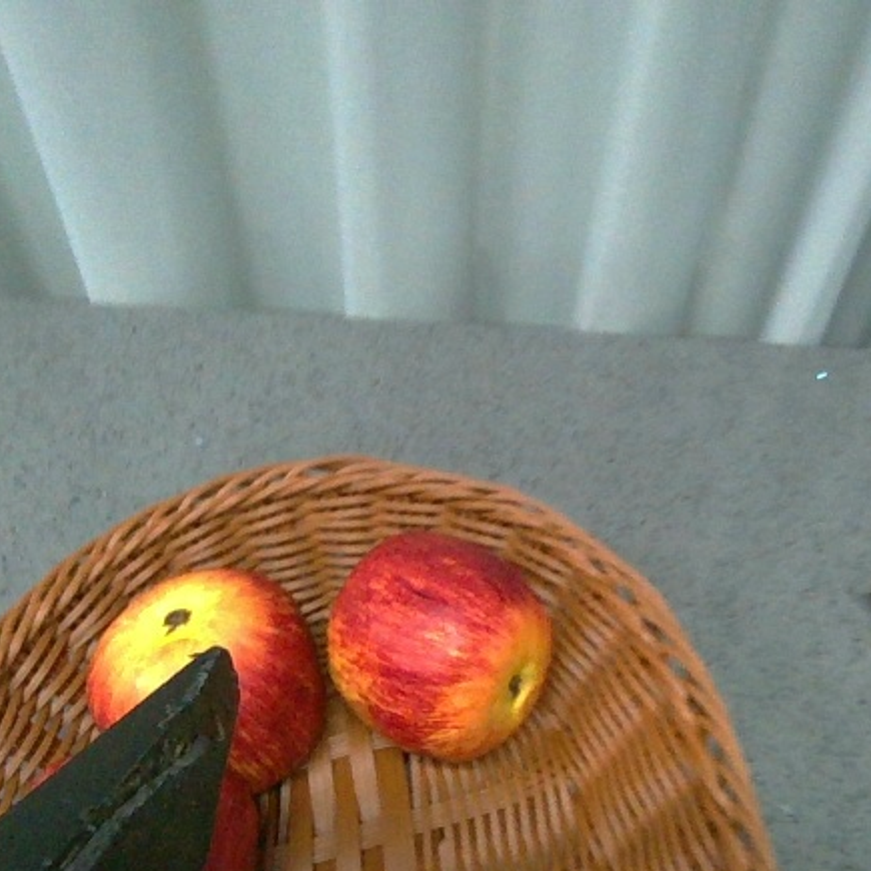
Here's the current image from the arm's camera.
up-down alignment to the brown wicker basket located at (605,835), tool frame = down 6.1 inches
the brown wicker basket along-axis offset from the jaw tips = 3.5 inches
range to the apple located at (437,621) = 9.6 inches
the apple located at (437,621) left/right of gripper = left
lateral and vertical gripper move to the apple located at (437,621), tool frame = left 0.9 inches / down 3.4 inches
